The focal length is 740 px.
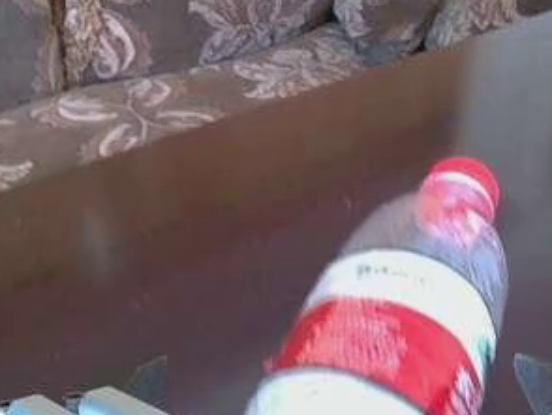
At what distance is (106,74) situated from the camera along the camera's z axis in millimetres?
1301

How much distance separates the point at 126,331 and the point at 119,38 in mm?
1069

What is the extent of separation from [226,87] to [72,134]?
0.284 m

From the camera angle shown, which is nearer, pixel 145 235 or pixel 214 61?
pixel 145 235

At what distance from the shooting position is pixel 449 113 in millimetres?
425

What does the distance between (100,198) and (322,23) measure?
1.213 metres

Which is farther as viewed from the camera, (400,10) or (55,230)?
(400,10)

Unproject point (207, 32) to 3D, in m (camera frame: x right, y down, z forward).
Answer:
(-0.124, -0.318, 1.349)

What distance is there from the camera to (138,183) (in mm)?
378

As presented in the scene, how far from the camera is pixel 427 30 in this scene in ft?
4.324

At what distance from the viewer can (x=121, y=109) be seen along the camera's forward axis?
3.996 ft

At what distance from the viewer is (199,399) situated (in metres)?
0.268

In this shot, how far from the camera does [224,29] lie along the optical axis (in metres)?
1.362

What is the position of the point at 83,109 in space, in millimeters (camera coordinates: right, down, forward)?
(-312, -160, 1216)

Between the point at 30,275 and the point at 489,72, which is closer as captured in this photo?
the point at 30,275

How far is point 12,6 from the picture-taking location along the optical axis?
1.226 meters

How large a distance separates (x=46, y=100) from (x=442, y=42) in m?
0.682
